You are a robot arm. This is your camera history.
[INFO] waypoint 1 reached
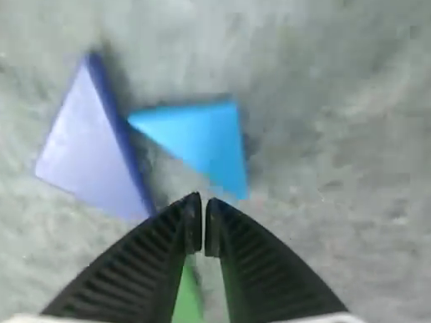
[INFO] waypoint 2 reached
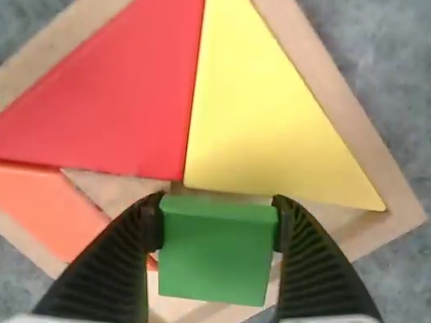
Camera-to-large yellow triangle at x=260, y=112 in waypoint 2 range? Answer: That's 0.109 meters.
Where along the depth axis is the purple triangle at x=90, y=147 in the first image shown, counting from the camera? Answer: The camera is 0.121 meters from the purple triangle at x=90, y=147 in the first image shown.
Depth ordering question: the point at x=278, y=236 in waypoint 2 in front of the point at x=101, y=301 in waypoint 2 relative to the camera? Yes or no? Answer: no
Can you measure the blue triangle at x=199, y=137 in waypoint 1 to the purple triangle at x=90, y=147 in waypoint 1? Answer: My estimate is 0.035 meters.
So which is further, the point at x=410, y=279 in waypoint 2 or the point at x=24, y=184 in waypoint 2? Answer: The point at x=410, y=279 in waypoint 2 is the farther one.
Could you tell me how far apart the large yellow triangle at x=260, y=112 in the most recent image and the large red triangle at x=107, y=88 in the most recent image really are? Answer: Approximately 0.044 meters.
